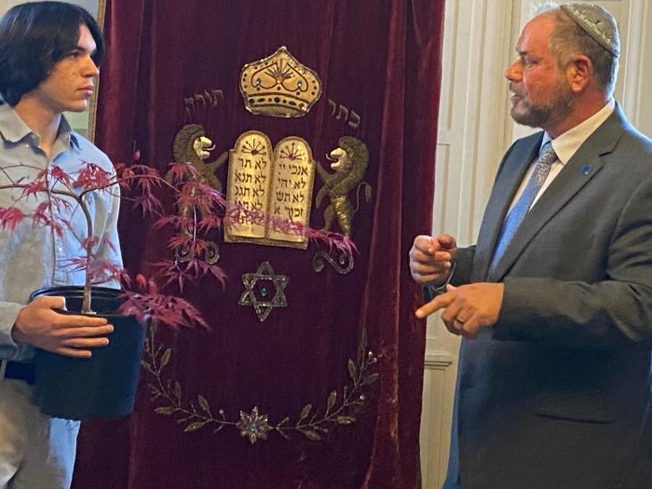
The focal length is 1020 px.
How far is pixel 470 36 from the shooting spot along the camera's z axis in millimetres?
3272

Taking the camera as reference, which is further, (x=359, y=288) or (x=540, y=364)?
(x=359, y=288)

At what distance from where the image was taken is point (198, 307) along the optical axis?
283cm

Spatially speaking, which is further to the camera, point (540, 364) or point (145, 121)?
point (145, 121)

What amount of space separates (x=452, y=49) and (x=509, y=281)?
1506mm

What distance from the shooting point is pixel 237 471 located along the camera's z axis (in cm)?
286

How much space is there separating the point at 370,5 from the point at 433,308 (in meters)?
1.19

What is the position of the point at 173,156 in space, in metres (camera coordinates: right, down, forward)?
(-0.42, -0.24, 2.78)

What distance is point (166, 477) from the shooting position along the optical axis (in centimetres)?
283

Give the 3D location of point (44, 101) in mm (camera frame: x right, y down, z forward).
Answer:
(-576, -291, 2059)

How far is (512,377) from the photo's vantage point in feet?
6.71

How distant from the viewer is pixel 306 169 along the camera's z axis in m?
2.81

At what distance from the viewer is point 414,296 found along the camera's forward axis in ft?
9.53

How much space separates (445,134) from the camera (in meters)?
3.29

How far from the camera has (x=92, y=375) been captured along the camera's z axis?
6.09ft

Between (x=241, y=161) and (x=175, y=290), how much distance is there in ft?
1.32

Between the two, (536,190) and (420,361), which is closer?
(536,190)

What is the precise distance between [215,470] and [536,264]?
4.11 feet

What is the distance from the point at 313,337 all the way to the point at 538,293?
107cm

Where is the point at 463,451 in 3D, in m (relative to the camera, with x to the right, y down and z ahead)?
(0.28, 0.42, 2.10)

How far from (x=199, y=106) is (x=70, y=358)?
112 centimetres
